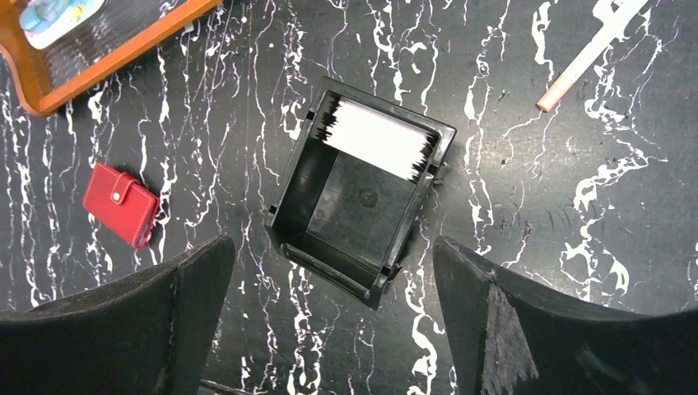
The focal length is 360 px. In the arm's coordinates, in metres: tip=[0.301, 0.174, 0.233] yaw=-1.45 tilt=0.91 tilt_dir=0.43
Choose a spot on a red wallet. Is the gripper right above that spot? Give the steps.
Red wallet: pixel (119, 202)
Where the gripper would land: (402, 219)
Gap right in the picture ≈ -0.380 m
Gap up in the picture ≈ 0.012 m
Picture right, in the arm's axes = (cos(yaw), sin(yaw)) = (cos(-1.45), sin(-1.45)) = (0.121, -0.993)
Picture up, in the arm's axes = (-sin(yaw), cos(yaw)) = (0.993, 0.121)
Move = gap right × picture right + gap up × picture up = -0.380 × (0.121, -0.993) + 0.012 × (0.993, 0.121) = (-0.034, 0.379) m
Goal = tip + move = (0.301, 0.174) + (-0.034, 0.379) = (0.267, 0.553) m
Distance to move = √((-0.034)² + 0.379²) = 0.381 m
Lined up (within 0.02 m)? 0.381 ≥ 0.02, so no
